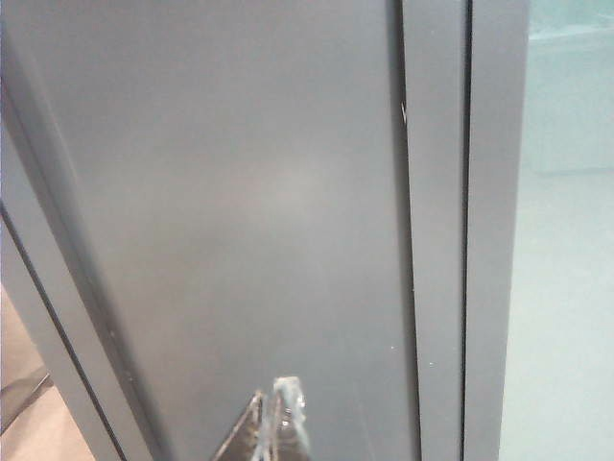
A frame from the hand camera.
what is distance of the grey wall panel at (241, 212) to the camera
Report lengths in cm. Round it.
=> 27 centimeters, roughly.
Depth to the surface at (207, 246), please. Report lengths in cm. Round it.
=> Depth: 28 centimeters.
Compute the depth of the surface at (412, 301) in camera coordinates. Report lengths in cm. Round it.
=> Its depth is about 29 centimeters.
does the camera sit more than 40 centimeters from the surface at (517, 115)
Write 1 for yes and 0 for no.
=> 0
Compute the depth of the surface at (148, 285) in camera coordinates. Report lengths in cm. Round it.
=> The depth is 29 centimeters.
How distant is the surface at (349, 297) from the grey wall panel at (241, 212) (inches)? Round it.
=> That's roughly 4 inches.
